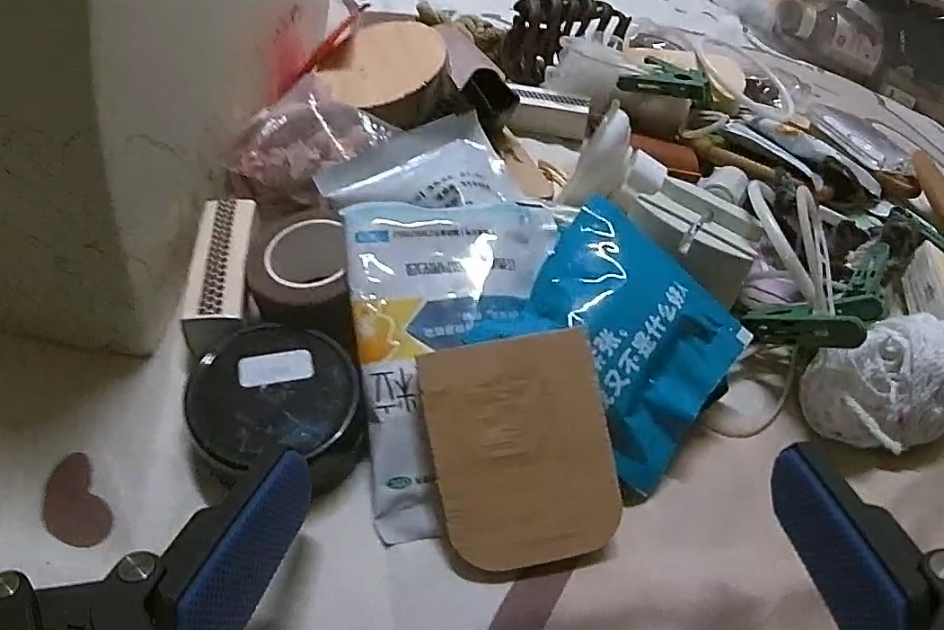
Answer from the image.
A gripper closing on the tan card seen at x=521, y=452 needs an opening of about 4.3 cm.
The 3D distance between the tan card seen at x=521, y=452 and the black round tin seen at x=271, y=396 comes to 6.4 cm.
The blue packet seen at x=632, y=320 lies at roughly 14.6 cm from the camera.
